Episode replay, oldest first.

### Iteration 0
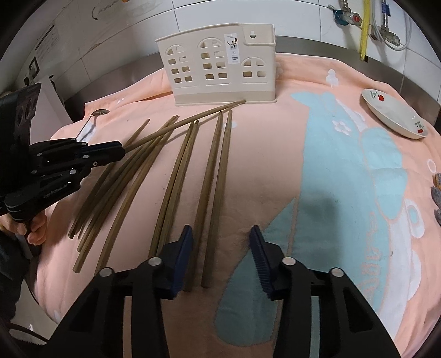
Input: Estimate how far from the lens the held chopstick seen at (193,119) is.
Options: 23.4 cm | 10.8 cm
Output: 23.4 cm
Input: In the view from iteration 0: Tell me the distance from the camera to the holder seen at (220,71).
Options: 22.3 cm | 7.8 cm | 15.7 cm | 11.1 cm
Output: 22.3 cm
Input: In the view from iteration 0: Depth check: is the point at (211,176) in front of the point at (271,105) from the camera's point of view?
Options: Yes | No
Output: Yes

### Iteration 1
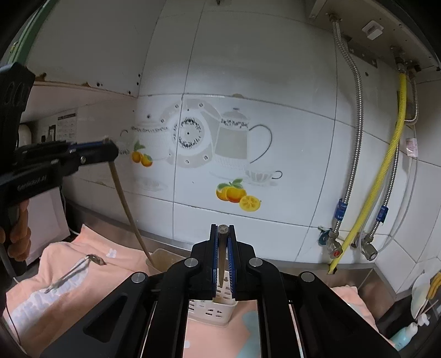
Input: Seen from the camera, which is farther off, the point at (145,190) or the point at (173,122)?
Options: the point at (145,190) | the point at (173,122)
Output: the point at (145,190)
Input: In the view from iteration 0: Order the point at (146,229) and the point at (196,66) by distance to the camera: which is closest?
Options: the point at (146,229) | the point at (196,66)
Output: the point at (146,229)
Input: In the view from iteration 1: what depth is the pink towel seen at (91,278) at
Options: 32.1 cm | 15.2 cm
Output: 32.1 cm
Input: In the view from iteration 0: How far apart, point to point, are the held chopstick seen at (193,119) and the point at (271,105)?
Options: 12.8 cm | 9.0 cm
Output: 12.8 cm
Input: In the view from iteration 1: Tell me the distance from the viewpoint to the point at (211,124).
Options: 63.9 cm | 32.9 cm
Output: 32.9 cm
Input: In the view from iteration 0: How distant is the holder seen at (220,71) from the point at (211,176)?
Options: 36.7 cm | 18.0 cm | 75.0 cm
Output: 18.0 cm
